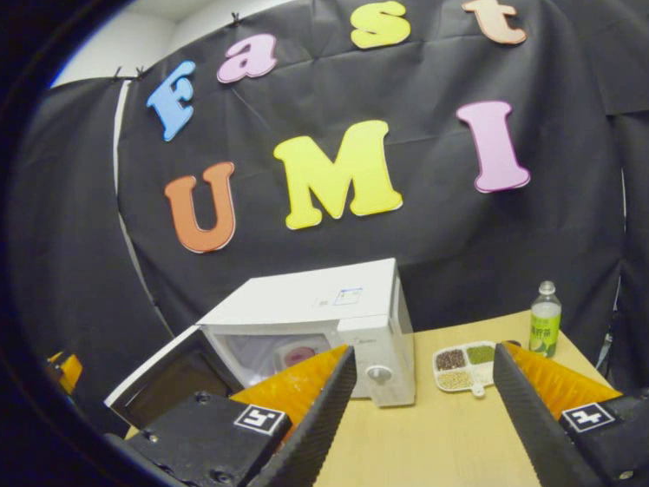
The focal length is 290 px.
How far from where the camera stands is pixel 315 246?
34.13 inches

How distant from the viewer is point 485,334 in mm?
581

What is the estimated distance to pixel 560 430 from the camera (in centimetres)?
4.2

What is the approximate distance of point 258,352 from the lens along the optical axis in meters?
0.649

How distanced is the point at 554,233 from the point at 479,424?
2.185 feet

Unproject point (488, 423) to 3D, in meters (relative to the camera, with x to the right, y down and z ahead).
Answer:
(0.251, 0.372, 0.329)

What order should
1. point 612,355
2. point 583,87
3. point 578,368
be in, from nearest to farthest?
point 578,368 < point 583,87 < point 612,355

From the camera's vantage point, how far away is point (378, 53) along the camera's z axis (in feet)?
2.242

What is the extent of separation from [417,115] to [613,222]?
771mm

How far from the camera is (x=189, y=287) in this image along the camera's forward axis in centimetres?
105.5

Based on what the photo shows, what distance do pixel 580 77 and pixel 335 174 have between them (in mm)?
933

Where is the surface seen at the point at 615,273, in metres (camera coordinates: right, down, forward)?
(0.965, 0.127, 0.547)

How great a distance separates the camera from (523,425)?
6.5 centimetres

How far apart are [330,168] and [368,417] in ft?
2.424

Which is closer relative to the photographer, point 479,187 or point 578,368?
point 578,368

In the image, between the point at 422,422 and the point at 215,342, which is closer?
the point at 422,422

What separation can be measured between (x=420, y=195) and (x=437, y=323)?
456 millimetres

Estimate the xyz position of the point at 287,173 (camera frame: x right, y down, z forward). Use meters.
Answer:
(-0.125, -0.242, 0.844)

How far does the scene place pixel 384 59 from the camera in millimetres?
684

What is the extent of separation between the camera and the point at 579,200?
570 mm

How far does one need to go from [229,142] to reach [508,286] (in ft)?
3.457

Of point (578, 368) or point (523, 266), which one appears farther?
point (523, 266)

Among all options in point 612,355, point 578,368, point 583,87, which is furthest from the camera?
point 612,355
